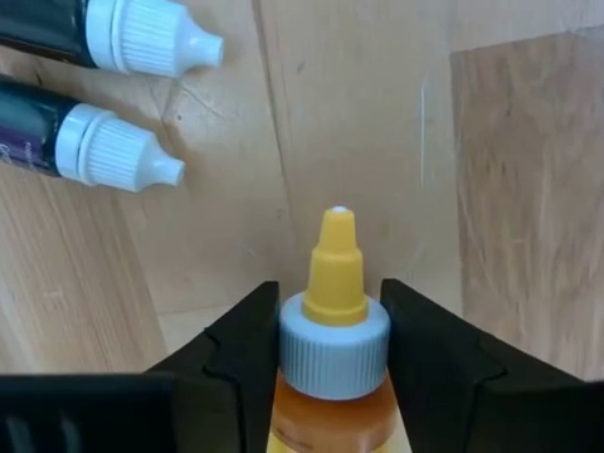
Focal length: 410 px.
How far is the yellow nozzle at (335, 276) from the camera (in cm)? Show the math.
Actual size ≈ 2.5 cm
Endpoints: (335, 208), (335, 325)
Size in the image = 325 - 208 = 117 px
Distance = focal length * actual size / size in the image = 410 * 2.5 / 117 = 8.8 cm
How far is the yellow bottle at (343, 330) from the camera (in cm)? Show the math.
Actual size ≈ 2.3 cm
Endpoints: (281, 330), (388, 330)
Size in the image = 388 - 281 = 107 px
Distance = focal length * actual size / size in the image = 410 * 2.3 / 107 = 8.8 cm
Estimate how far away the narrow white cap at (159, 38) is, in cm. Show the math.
Actual size ≈ 2.6 cm
Endpoints: (87, 38), (222, 38)
Size in the image = 222 - 87 = 135 px
Distance = focal length * actual size / size in the image = 410 * 2.6 / 135 = 7.9 cm
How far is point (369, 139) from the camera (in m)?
0.102
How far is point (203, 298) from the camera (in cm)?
11.7
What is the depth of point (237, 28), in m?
0.093
